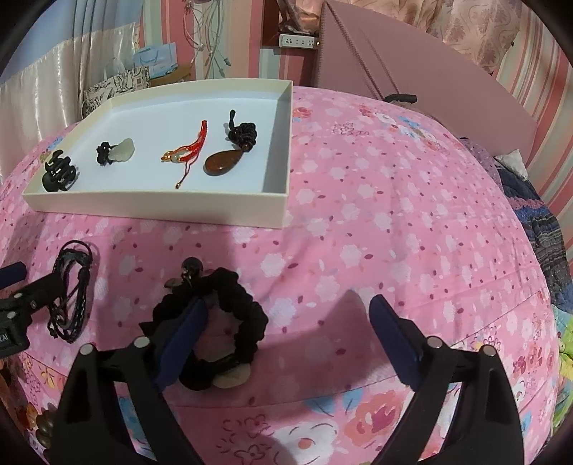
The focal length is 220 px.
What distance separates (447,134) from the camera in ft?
1.031

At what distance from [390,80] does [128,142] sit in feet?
3.191

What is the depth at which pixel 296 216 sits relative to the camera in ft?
0.516

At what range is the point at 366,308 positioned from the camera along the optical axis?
0.121 metres

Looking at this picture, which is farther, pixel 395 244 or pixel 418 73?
pixel 418 73

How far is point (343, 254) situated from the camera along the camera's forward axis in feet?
0.465

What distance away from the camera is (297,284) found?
0.128m

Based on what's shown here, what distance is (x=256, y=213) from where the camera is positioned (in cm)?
13.8

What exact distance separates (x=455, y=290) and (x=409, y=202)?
8.7 centimetres

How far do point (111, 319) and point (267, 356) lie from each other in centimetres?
10.1

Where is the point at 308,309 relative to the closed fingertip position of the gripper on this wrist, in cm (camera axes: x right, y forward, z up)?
(1.1, -0.9, -0.6)

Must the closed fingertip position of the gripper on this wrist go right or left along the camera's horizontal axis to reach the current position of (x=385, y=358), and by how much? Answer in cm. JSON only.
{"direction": "right", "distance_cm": 5.5}

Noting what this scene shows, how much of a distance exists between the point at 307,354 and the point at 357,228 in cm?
9.4

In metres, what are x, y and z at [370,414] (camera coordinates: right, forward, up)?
(0.045, 0.083, -0.097)

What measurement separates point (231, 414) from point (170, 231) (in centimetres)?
12.4

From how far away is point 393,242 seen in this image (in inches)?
5.86

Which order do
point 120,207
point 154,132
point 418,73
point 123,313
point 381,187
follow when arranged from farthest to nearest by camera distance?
point 418,73 → point 154,132 → point 381,187 → point 120,207 → point 123,313

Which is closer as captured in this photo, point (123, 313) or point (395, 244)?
point (123, 313)

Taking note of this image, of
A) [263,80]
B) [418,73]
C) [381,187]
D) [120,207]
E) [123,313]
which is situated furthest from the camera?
[418,73]

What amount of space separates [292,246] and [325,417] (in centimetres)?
10.7

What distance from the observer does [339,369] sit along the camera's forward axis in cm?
10.0

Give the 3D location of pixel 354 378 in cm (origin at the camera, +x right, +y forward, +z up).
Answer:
(3.6, 9.7, -7.8)

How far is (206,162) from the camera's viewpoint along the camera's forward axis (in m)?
0.174

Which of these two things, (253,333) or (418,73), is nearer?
(253,333)

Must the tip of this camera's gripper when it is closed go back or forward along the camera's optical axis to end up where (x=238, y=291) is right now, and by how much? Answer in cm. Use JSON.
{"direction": "back", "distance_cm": 1.9}

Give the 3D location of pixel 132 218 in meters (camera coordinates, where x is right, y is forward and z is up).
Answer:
(-0.123, 0.145, 0.013)

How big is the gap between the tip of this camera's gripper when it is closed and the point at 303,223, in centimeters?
5.3
